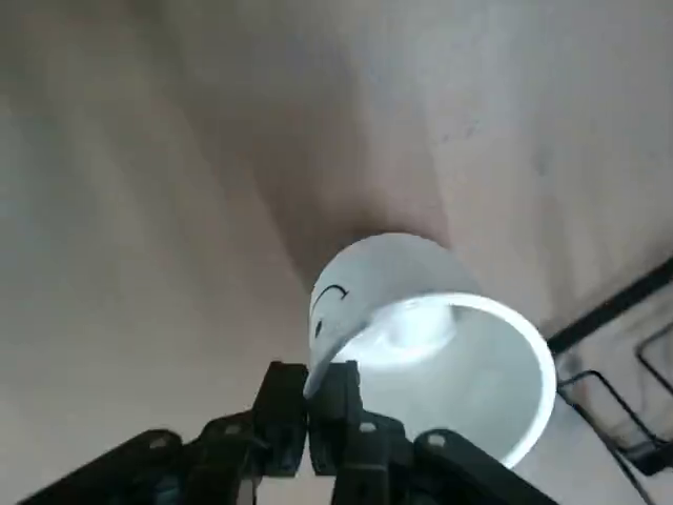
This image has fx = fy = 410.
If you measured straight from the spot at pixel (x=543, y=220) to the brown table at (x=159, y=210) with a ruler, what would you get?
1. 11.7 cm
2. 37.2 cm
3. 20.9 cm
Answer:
3
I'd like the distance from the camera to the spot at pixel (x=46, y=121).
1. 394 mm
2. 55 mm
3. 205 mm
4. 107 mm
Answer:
3
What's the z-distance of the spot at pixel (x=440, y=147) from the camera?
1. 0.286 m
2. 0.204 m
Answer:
2
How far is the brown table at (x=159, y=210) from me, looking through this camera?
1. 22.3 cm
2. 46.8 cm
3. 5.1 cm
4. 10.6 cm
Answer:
1
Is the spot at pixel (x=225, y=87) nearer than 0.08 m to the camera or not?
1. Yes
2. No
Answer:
2
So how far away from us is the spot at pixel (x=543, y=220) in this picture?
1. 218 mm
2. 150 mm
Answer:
1
